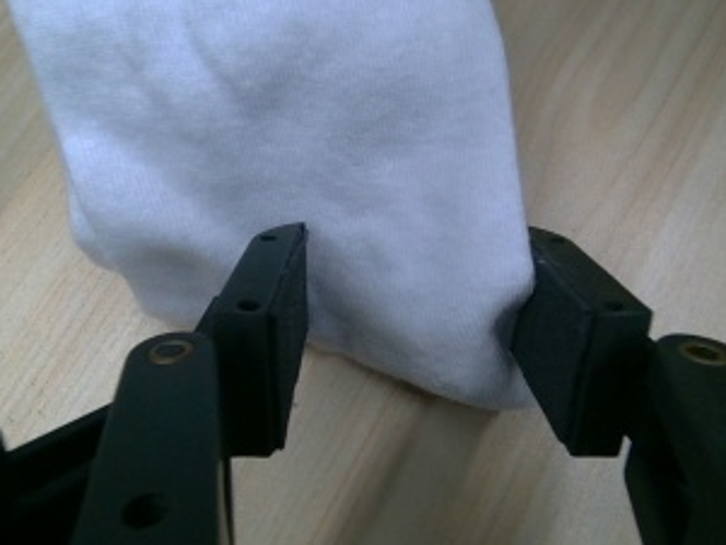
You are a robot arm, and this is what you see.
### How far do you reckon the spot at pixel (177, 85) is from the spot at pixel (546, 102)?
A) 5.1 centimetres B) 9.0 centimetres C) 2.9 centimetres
B

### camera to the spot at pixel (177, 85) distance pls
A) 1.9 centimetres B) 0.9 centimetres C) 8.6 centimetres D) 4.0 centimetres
C

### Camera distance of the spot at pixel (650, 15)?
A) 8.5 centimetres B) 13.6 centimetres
B

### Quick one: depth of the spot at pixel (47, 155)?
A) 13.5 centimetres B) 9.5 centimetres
A

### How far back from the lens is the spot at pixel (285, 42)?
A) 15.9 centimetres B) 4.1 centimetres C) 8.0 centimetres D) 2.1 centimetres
C

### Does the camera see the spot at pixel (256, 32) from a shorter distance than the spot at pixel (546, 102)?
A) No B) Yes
B

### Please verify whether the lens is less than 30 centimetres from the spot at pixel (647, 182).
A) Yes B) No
A

